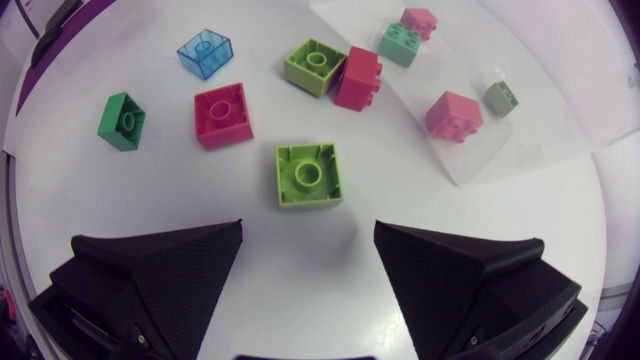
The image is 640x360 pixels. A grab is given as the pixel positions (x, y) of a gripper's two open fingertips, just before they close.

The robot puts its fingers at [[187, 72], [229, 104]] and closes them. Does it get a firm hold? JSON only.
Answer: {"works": false, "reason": "finger_hits_object"}

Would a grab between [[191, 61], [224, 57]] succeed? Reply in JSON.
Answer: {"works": false, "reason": "too_narrow"}

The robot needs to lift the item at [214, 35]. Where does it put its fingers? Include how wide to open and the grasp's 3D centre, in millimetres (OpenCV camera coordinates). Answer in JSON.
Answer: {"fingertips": [[174, 66], [243, 53]], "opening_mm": 60, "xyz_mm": [-83, -88, 154]}

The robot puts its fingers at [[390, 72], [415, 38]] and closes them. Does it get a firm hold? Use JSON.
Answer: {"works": false, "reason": "blocked"}

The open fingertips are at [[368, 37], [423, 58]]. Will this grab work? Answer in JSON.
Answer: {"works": true}

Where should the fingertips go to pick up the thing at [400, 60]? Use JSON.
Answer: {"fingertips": [[370, 36], [423, 62]]}

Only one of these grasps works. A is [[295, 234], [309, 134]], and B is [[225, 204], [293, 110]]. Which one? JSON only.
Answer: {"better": "A", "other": "slips"}

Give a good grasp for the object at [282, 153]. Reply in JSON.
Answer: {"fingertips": [[258, 186], [352, 178]]}

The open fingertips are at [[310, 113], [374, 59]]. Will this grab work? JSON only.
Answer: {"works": false, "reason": "blocked"}

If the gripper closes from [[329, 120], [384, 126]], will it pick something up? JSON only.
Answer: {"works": false, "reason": "misses"}

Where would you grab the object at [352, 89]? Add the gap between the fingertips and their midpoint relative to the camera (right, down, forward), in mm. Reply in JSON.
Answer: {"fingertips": [[321, 80], [389, 94]], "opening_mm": 51, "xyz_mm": [32, -58, 152]}

